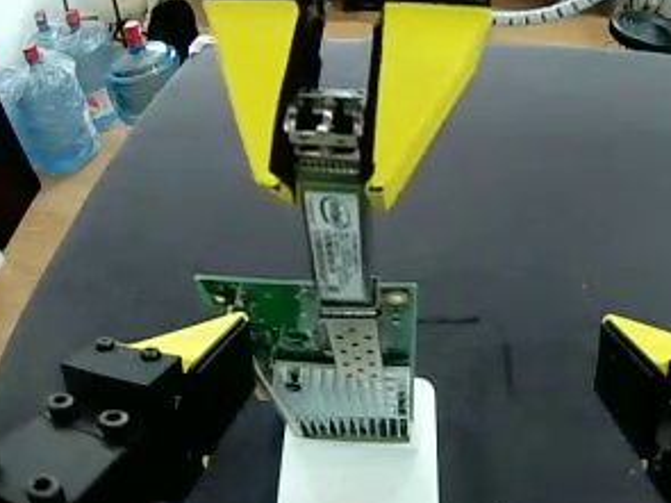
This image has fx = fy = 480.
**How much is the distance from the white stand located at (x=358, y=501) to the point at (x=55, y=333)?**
Best guess: 0.236 meters.

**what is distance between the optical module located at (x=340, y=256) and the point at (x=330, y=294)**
Looks like 0.019 meters.

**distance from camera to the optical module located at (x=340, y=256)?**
0.119 meters from the camera.

